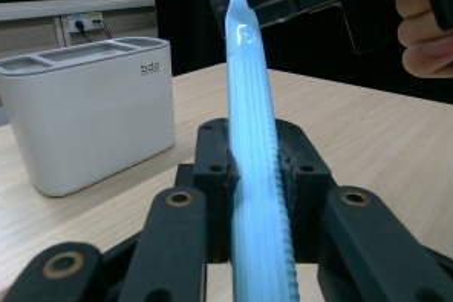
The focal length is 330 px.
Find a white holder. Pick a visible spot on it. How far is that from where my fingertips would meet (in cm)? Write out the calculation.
Where the fingertips would meet: at (248, 144), depth ≈ 11.4 cm
White holder: at (87, 123), depth ≈ 27.8 cm
Ahead = object depth - fingertip depth = 27.8 - 11.4 = 16.4 cm
Right of the fingertips ≈ -12.1 cm
Down from the fingertips ≈ -0.7 cm
Distance = √(ahead² + right² + down²) = √(16.4² + (-12.1)² + (-0.7)²) = 20.4 cm
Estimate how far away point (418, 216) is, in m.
0.249
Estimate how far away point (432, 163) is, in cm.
31.6
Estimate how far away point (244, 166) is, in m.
0.085
